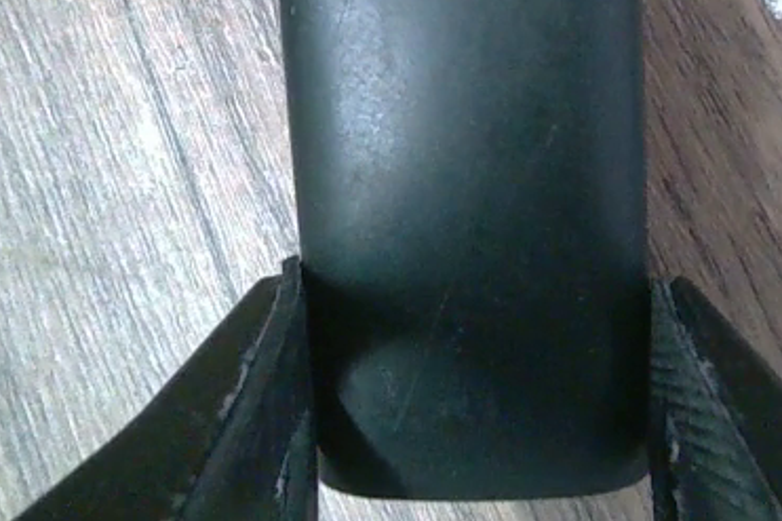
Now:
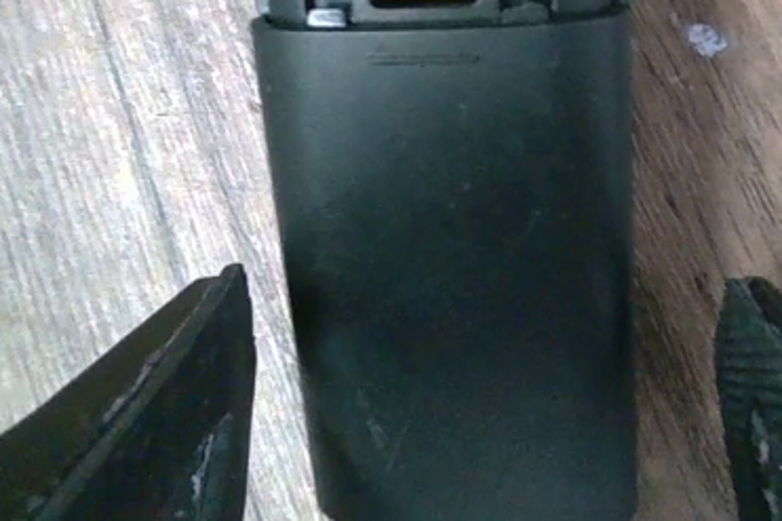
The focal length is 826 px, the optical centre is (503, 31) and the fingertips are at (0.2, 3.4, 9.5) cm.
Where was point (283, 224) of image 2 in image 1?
[298, 155]
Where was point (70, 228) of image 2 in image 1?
[99, 177]
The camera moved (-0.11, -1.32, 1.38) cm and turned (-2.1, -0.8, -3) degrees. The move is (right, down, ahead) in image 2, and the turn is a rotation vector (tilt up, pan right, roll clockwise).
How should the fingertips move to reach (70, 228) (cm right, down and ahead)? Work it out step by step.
Same point in image 1: (99, 177)
Lens distortion: small
Corrected for the turn = (99, 177) rotated by (2.1, 0.8, 3) degrees = (109, 124)
Disparity in y = 124 - 228 = -104 px
Pixels from centre = 124 - 31 = 93 px
Depth = (focal length · move down - pixels from centre · move ahead) / disparity = (826 · (-1.32) - 93 · 1.38) / (-104) = (-1090.32 - 128.34) / (-104) = -1218.66 / (-104) = 11.7 cm
Right of the camera = (x - centre x) · depth / focal length = (70 - 503) · 11.7 / 826 = -6.1 cm
Down from the camera = (y - centre y) · depth / focal length = (228 - 31) · 11.7 / 826 = 2.8 cm
From the fingertips = (right, down, depth) - fingertips = (-6.1, 2.8, 11.7) - (0.2, 3.4, 9.5) = (-6.3, -0.6, 2.2) cm
Is that point where the fingertips would close? no
